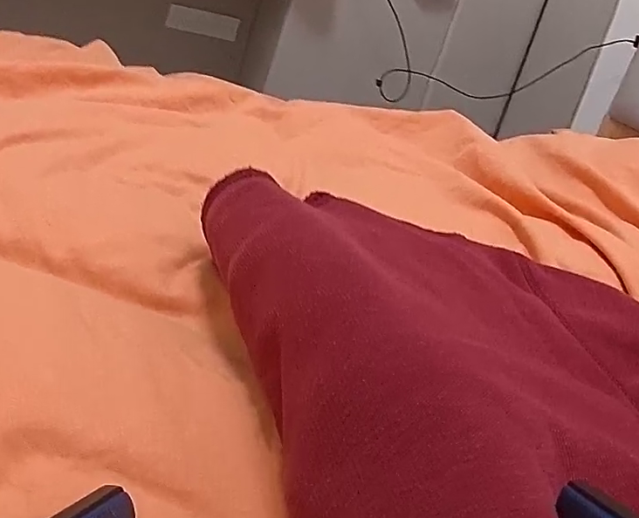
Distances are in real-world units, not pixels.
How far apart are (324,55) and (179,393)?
1.64 meters

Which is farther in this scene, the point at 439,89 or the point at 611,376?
the point at 439,89

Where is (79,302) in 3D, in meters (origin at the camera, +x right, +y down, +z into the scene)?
(-0.099, 0.016, 0.256)

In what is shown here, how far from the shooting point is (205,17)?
82.63 inches

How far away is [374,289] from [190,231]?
0.506 feet

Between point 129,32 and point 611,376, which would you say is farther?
point 129,32

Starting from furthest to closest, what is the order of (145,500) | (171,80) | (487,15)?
(487,15)
(171,80)
(145,500)

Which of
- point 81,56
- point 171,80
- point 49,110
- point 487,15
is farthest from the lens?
point 487,15

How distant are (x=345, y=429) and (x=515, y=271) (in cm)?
19.9

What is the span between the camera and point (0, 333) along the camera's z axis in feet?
0.71

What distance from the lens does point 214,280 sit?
30.6 centimetres

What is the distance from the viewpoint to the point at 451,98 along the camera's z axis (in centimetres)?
187.8

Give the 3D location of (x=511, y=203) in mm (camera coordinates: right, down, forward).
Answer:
(159, -48, 529)

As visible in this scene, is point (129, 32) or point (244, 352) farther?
point (129, 32)

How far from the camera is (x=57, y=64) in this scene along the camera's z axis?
532mm

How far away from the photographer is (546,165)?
0.65 meters

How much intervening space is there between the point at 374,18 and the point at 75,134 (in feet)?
4.84

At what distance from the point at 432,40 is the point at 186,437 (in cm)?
176.8

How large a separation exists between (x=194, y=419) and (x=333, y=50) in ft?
5.43

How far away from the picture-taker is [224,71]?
7.166ft

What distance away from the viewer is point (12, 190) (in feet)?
1.04

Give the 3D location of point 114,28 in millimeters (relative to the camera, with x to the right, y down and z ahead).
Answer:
(-688, -787, 2036)

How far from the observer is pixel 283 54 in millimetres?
1721
